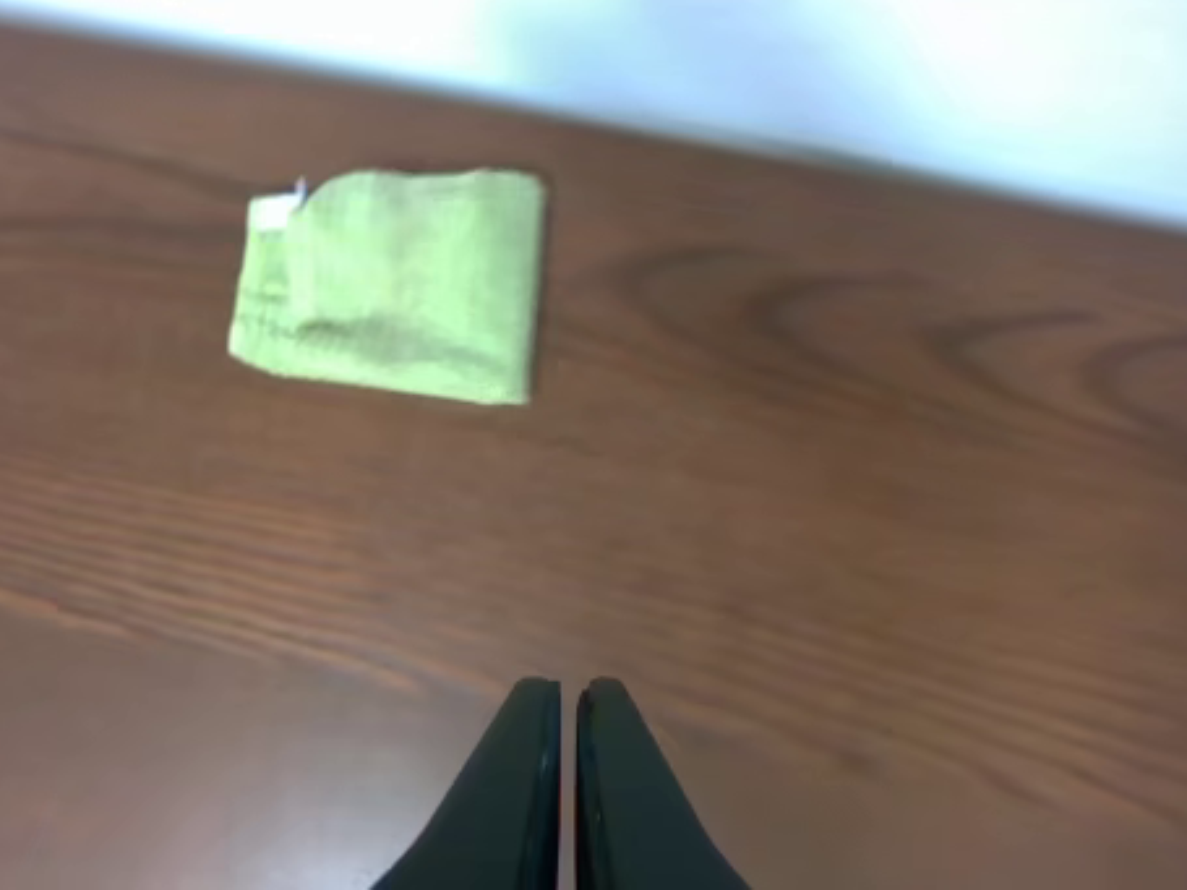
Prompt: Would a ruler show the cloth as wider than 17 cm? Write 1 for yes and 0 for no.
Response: 0

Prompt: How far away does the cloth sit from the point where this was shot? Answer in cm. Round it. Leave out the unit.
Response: 47

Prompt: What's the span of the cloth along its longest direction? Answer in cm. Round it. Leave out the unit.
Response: 18

